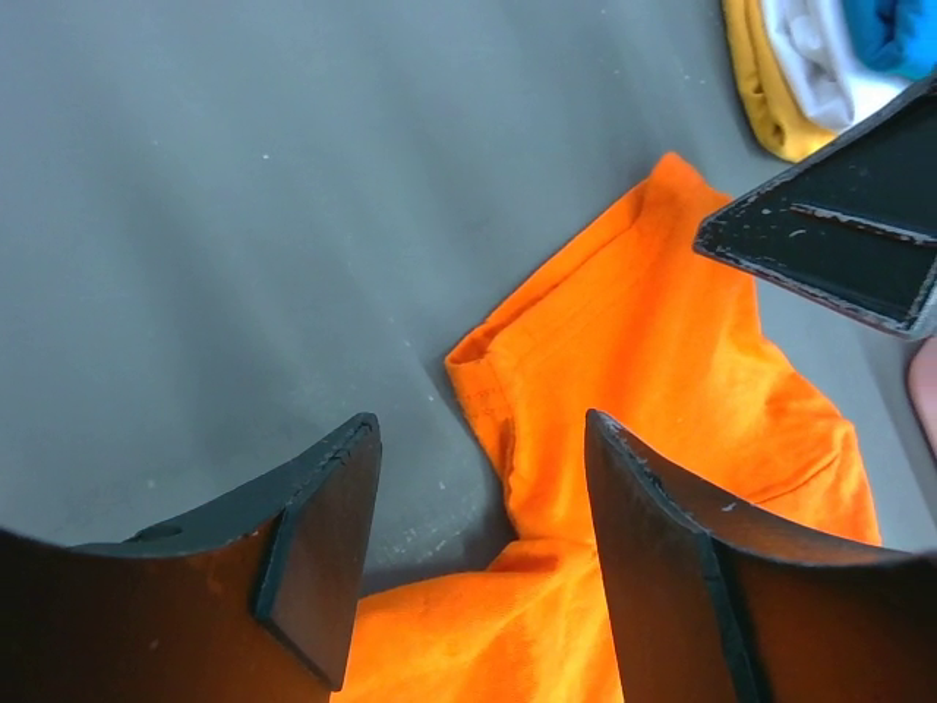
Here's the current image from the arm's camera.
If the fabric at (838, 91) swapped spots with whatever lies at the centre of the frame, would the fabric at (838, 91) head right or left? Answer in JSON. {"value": "left"}
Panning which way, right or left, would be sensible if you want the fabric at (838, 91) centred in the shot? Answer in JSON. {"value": "right"}
